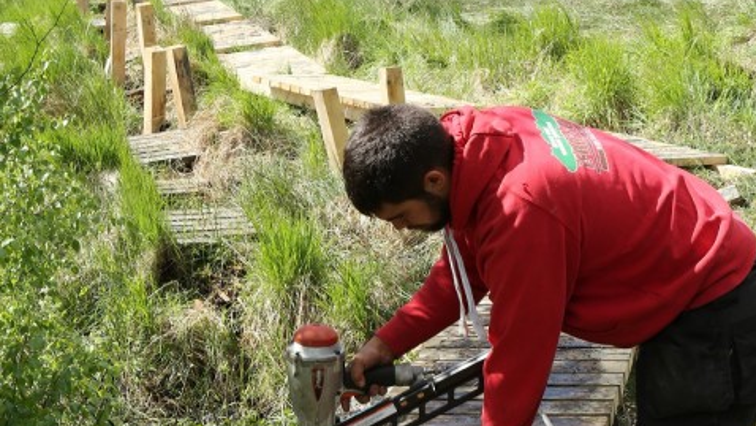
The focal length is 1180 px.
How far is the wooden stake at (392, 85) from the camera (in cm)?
639.8
